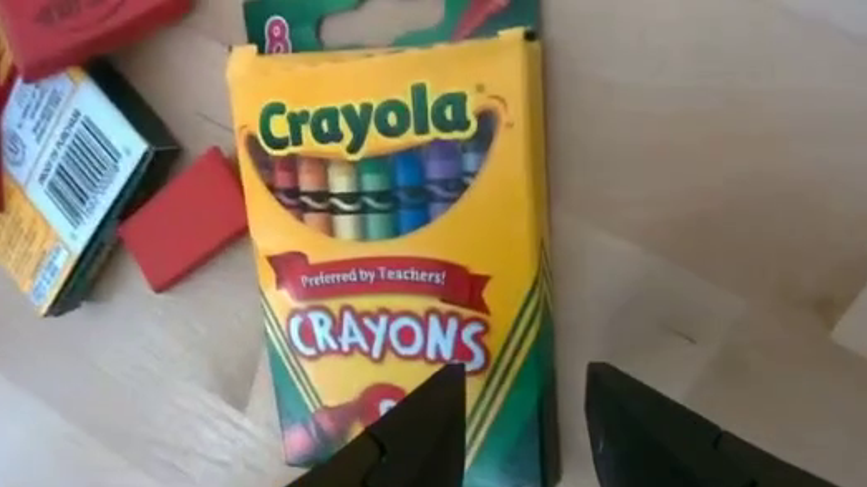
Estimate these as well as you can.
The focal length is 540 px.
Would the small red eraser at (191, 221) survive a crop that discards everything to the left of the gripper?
no

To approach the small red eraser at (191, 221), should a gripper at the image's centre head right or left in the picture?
left

